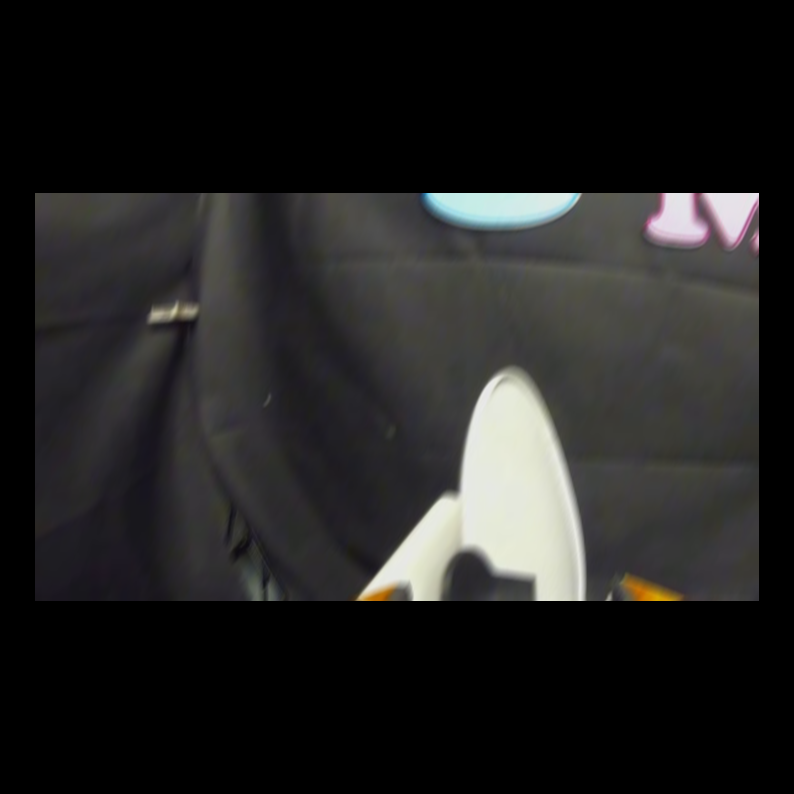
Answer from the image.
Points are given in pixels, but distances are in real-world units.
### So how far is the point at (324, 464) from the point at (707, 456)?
80.3 centimeters.

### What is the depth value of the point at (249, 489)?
96.6 centimeters.

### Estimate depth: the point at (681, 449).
59.9 centimeters.

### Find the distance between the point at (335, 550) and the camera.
100.7 centimeters.

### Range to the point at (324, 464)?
89.9 centimeters.

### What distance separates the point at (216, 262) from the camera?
83.1 centimeters.

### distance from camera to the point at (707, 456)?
58.1 centimeters.

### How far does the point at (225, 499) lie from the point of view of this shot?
98.1 centimeters.

